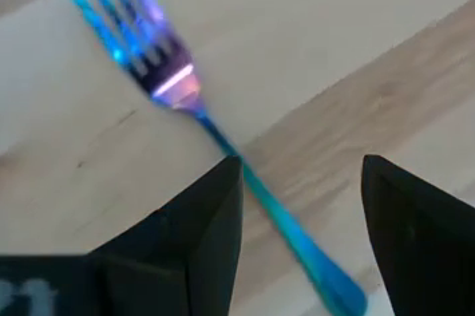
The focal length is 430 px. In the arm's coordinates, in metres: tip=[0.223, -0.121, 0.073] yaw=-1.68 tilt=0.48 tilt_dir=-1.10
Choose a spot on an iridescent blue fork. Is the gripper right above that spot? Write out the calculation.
Iridescent blue fork: at (200, 110)
Where the gripper would land: (213, 127)
Error right in the picture: about -0.006 m
Error up in the picture: about 0.007 m
Picture right, in the arm's axes = (cos(yaw), sin(yaw)) = (cos(-1.68), sin(-1.68)) = (-0.109, -0.994)
Picture up, in the arm's axes = (-sin(yaw), cos(yaw)) = (0.994, -0.109)
Move = error right * picture right + error up * picture up = -0.006 * (-0.109, -0.994) + 0.007 * (0.994, -0.109) = (0.008, 0.005) m
New position = tip + move = (0.223, -0.121) + (0.008, 0.005) = (0.231, -0.116) m
Distance to move = sqrt(0.008^2 + 0.005^2) = 0.009 m
Lined up (within 0.02 m)? 0.009 < 0.02, so yes
